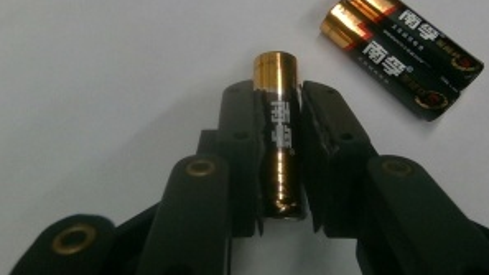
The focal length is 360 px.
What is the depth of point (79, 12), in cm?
12.2
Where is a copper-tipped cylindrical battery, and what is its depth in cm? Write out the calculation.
Pixel: (275, 63)
Opposite edges: (273, 51), (286, 217)
Span in pixels = sqrt((286 - 273)^2 + (217 - 51)^2) = 167 px
Actual span ≈ 4.3 cm
Depth = focal length * actual span / span in pixels = 360 * 4.3 / 167 = 9.3 cm
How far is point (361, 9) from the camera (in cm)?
12.5
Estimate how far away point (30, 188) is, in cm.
9.8
